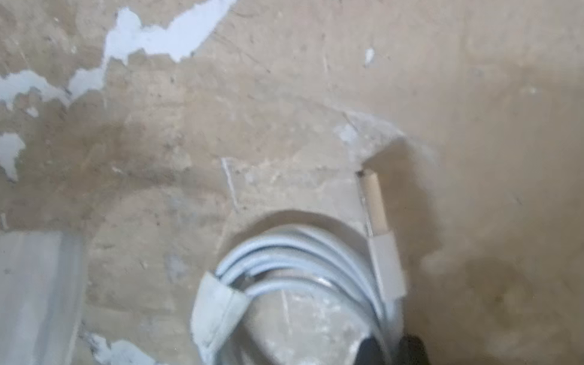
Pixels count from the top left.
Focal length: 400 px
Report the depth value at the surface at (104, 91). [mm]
133 millimetres.
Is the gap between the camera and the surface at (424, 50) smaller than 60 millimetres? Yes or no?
No.
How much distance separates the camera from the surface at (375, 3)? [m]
0.086 metres.
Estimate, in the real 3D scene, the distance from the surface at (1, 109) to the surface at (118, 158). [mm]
51 millimetres.
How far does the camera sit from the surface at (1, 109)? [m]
0.157 metres.
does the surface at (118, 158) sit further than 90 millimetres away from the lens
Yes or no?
Yes.
